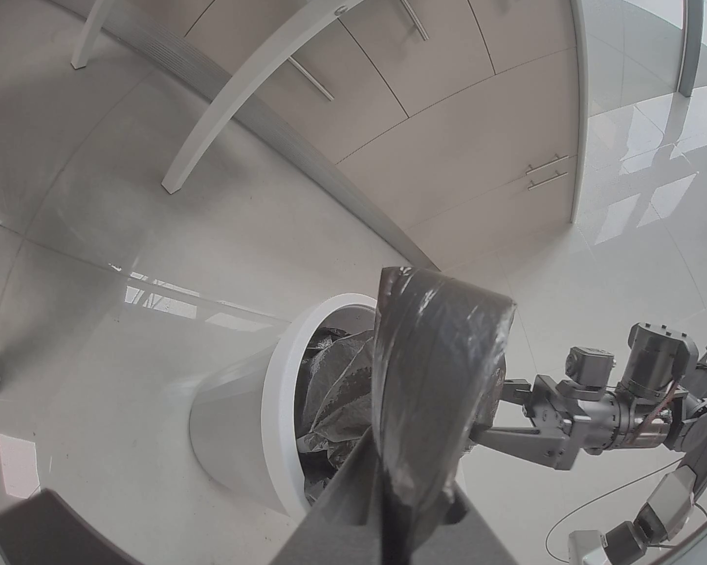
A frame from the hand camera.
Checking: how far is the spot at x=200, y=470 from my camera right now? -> Approximately 25.2 centimeters.
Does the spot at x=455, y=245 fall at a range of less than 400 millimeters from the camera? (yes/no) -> no
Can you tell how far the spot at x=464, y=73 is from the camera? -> It's roughly 42.0 centimeters from the lens.
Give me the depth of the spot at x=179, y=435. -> Estimated at 25.7 centimeters.
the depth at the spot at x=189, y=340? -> It's 32.6 centimeters away.
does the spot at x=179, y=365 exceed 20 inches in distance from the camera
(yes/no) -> no
